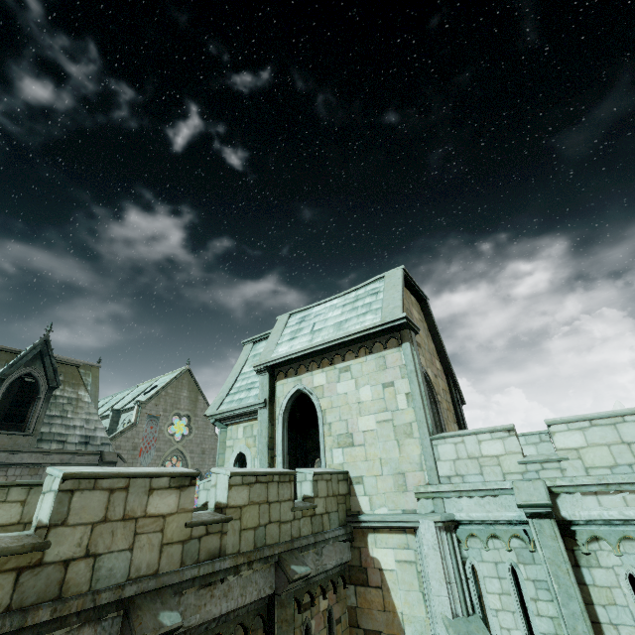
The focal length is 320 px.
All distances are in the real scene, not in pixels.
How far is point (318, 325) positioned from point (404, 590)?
28.3 feet

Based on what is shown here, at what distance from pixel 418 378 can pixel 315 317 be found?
5506 mm

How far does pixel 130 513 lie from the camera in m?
4.93

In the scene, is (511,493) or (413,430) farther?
(413,430)

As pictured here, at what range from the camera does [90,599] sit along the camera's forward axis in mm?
4141

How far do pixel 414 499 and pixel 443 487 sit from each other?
962 mm

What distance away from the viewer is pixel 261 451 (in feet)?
39.8

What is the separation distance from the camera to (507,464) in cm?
800

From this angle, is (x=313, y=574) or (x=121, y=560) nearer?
(x=121, y=560)

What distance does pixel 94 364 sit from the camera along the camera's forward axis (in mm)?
29422

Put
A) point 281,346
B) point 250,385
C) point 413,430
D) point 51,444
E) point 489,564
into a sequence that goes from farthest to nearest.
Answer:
1. point 51,444
2. point 250,385
3. point 281,346
4. point 413,430
5. point 489,564

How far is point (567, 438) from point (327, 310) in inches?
351

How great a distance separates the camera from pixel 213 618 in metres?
5.53

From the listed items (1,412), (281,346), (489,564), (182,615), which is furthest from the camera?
(1,412)

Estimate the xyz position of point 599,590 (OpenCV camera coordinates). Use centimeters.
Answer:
(582, 564, 655)

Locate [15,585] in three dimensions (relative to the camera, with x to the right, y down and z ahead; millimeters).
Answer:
(-3572, 3173, 3754)

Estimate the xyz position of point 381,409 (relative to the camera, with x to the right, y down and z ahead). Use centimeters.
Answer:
(209, 300, 1039)

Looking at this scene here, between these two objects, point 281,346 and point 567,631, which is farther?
point 281,346

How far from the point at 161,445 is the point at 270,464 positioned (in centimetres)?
3363

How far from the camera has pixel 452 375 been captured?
14.7 meters

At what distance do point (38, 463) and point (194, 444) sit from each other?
26612 millimetres

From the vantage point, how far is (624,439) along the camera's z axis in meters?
6.96

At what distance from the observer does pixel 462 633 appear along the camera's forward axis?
23.2ft
